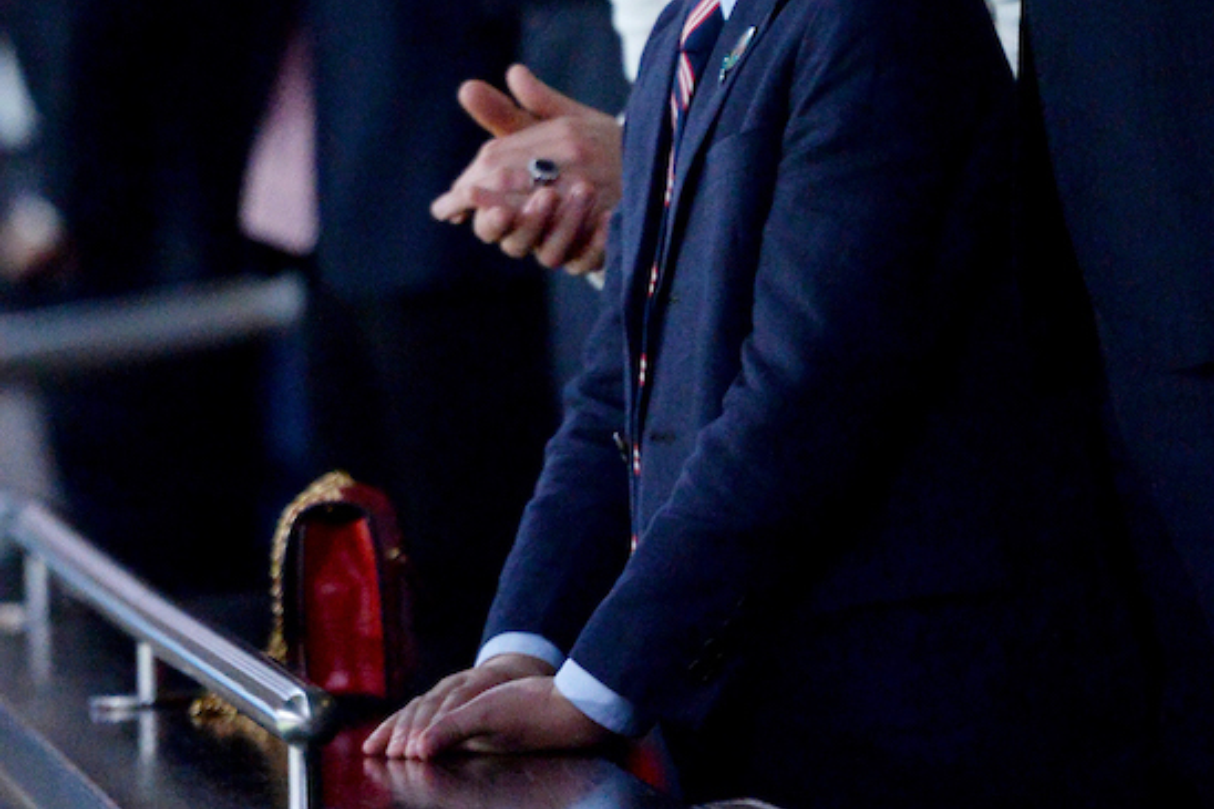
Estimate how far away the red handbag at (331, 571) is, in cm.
697.9
